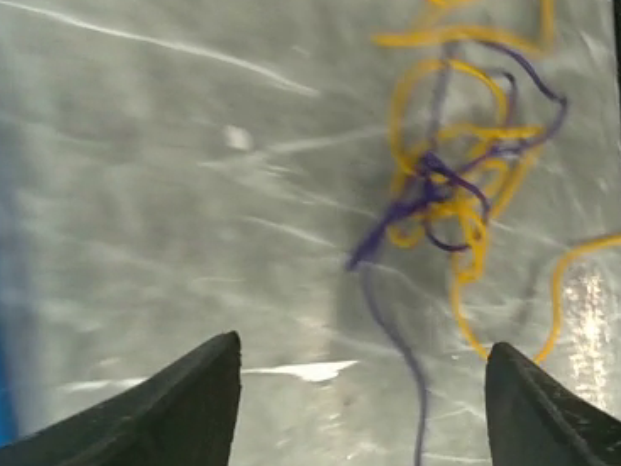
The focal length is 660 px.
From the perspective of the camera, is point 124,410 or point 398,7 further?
point 398,7

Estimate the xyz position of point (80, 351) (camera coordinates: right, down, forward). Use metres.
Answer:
(-0.086, 0.045, 0.258)

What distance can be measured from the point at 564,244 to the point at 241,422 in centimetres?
13.4

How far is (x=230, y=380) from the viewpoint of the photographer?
144mm

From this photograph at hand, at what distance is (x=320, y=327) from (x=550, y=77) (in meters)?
0.12

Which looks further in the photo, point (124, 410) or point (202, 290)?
point (202, 290)

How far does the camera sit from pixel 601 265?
0.22 meters

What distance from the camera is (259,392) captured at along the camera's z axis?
9.64 inches

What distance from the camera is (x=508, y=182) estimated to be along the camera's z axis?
0.23 meters

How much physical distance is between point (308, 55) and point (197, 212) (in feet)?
0.23

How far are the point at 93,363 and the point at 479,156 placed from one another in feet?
0.53

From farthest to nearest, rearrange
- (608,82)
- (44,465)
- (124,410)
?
(608,82) > (124,410) > (44,465)

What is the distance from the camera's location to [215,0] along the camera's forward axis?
9.60 inches

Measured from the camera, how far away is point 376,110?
0.768ft

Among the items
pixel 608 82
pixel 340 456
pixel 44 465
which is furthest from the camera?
pixel 340 456

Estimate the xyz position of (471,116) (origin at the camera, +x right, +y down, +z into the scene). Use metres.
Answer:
(0.056, -0.040, 0.228)

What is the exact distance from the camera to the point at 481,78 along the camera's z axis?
8.93 inches

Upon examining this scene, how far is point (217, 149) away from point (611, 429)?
0.18 meters

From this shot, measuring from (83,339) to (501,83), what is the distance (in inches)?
7.05

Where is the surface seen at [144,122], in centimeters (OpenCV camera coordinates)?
(-5.9, -3.9, 25.0)

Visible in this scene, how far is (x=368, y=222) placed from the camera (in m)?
0.24

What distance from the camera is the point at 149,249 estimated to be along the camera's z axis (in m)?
0.25
